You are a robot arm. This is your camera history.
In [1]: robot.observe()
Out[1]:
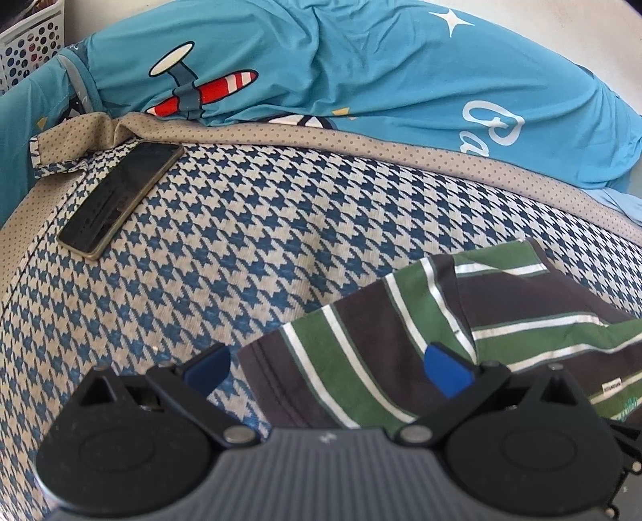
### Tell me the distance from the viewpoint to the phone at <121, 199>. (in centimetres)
23.8 centimetres

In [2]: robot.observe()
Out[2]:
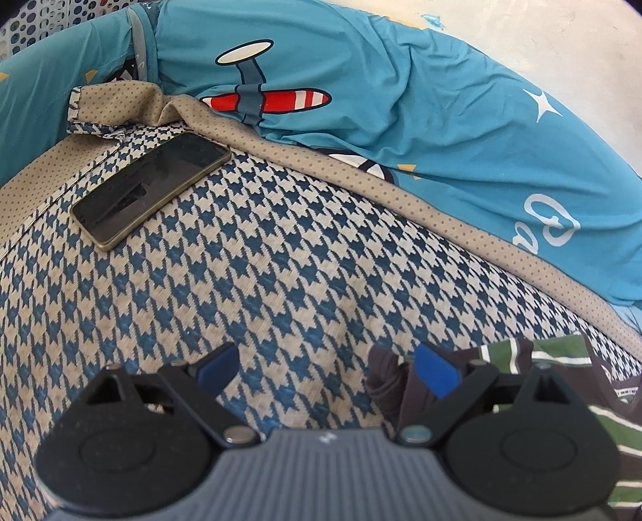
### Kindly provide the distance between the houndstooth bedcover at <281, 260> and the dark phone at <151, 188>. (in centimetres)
14.0 centimetres

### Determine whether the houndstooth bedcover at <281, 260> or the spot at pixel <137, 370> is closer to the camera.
the spot at pixel <137, 370>

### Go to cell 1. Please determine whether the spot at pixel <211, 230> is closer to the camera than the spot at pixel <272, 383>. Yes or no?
no

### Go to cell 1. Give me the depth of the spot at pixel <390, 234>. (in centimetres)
24.5 centimetres

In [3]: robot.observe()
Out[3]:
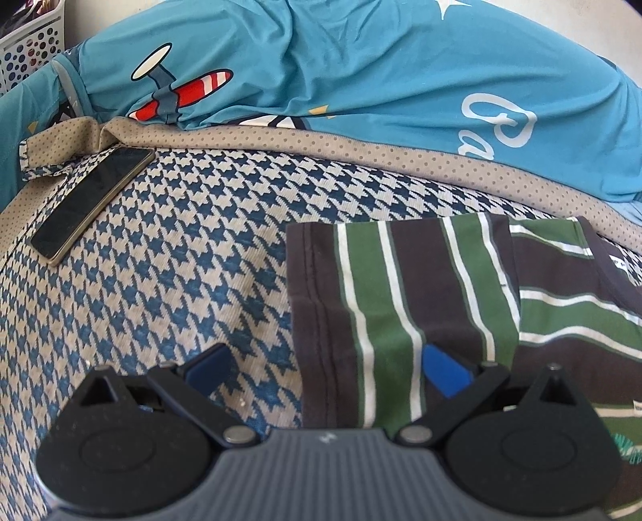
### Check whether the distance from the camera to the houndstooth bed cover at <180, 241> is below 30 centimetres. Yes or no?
yes

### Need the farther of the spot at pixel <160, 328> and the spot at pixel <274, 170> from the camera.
the spot at pixel <274, 170>

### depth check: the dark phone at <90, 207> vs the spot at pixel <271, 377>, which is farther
the dark phone at <90, 207>

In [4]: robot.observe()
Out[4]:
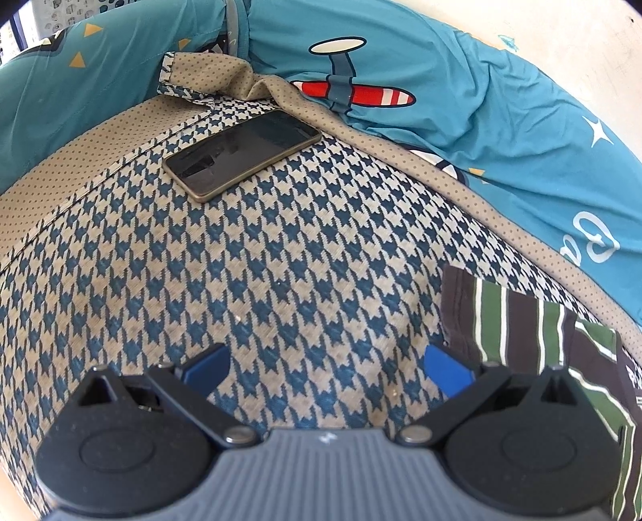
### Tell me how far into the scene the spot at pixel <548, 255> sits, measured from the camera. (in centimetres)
27.3 centimetres

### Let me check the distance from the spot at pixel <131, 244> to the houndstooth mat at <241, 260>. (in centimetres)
9.6 centimetres

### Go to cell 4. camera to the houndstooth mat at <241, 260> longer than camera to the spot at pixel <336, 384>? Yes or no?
yes

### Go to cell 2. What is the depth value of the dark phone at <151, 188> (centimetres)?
22.6 centimetres

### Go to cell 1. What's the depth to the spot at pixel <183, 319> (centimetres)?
19.9 centimetres

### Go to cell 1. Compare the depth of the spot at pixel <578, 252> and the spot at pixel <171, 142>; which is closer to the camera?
the spot at pixel <578, 252>

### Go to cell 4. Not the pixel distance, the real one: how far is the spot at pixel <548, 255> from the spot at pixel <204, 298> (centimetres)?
35.1 centimetres

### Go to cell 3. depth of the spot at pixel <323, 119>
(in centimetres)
25.3 centimetres

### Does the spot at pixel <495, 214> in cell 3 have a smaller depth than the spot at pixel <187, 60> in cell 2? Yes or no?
yes

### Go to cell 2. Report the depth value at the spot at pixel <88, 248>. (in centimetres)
18.9 centimetres

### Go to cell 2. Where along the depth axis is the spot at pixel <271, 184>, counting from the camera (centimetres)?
27.2 centimetres

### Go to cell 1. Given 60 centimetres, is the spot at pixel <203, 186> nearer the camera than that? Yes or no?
yes

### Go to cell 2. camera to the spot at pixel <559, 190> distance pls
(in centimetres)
23.8 centimetres

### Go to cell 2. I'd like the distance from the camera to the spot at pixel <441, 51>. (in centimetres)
21.4 centimetres

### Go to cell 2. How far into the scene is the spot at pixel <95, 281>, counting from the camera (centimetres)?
17.9 centimetres

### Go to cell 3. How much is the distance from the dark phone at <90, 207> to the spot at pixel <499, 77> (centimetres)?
40.1 centimetres

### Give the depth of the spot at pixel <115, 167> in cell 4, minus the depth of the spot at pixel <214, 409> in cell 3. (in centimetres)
16.7 centimetres

